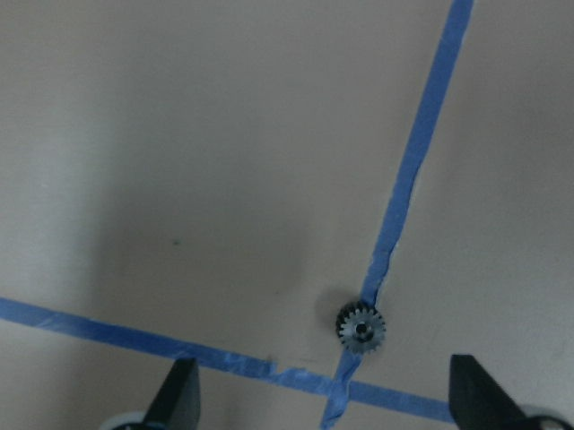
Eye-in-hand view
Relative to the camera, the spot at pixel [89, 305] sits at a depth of one hundred ninety millimetres.
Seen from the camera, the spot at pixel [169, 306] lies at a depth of one hundred ninety-one millimetres.
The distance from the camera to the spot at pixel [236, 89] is one hundred eighty-two millimetres.
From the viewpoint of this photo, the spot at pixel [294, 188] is one hundred eighty-seven millimetres away.
